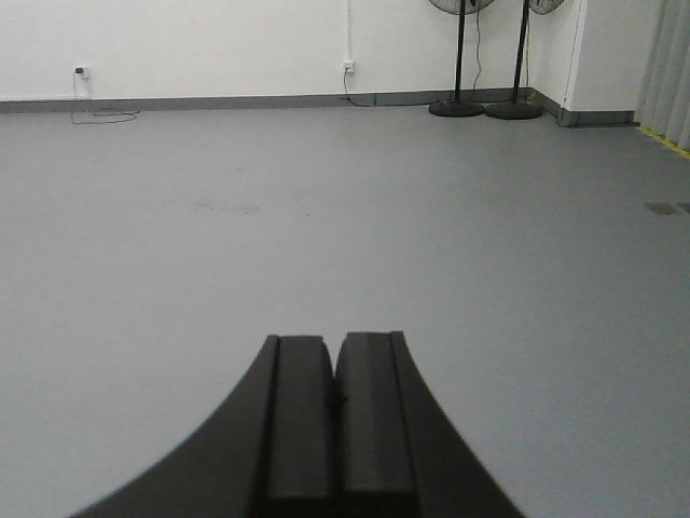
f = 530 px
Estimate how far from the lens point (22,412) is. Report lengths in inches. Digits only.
50.7
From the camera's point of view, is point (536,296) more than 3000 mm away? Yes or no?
No
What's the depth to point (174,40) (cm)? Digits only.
379.9
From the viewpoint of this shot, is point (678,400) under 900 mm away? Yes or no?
No
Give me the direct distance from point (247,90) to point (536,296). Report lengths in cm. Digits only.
288.4
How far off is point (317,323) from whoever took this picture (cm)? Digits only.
157.6
